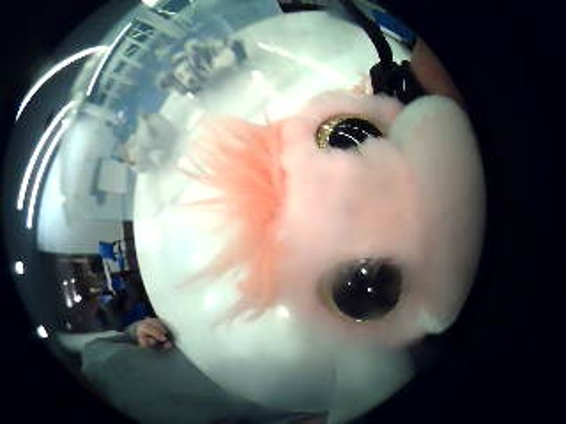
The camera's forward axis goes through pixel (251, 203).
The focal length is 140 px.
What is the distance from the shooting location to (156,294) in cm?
23.4
